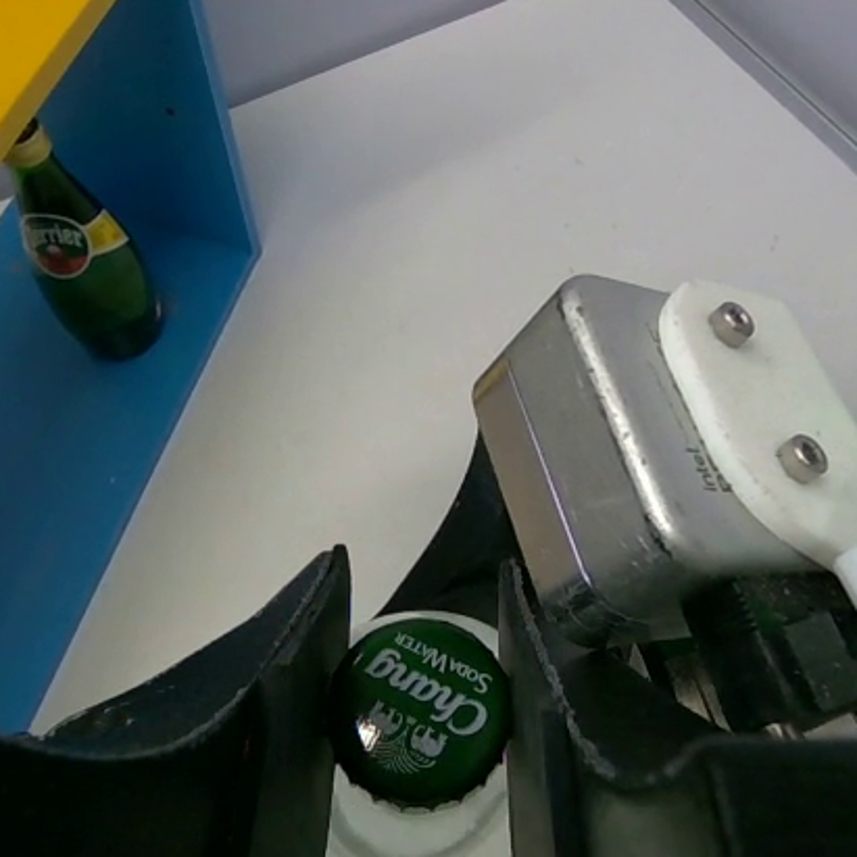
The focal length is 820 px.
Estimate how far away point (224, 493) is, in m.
0.57
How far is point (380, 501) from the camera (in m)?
0.57
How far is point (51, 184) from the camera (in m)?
0.46
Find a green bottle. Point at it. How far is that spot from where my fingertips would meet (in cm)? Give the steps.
Where the fingertips would meet: pixel (429, 576), depth ~ 14.9 cm
Green bottle: pixel (92, 276), depth ~ 51.1 cm
Ahead = object depth - fingertip depth = 51.1 - 14.9 = 36.2 cm
Right of the fingertips ~ -22.7 cm
Down from the fingertips ~ -14.5 cm
Straight-line distance = sqrt(ahead**2 + right**2 + down**2) = sqrt(36.2**2 + (-22.7)**2 + (-14.5)**2) = 45.1 cm
